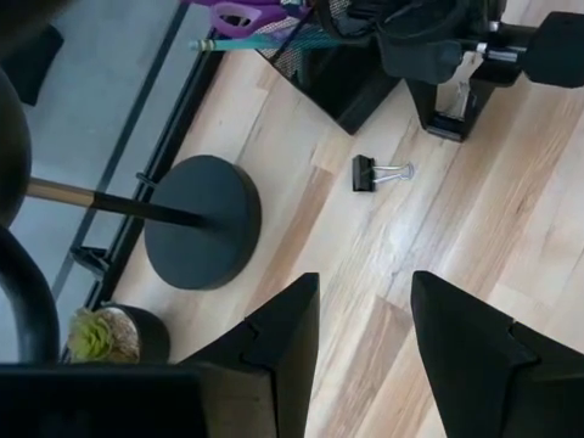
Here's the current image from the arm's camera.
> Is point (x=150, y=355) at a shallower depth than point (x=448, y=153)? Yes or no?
no
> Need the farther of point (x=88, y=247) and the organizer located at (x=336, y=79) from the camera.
point (x=88, y=247)
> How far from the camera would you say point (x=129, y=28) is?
85.9 inches
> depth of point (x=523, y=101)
12.3 inches
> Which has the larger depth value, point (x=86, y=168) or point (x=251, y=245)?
point (x=86, y=168)
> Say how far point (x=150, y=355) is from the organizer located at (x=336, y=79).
13.6 inches
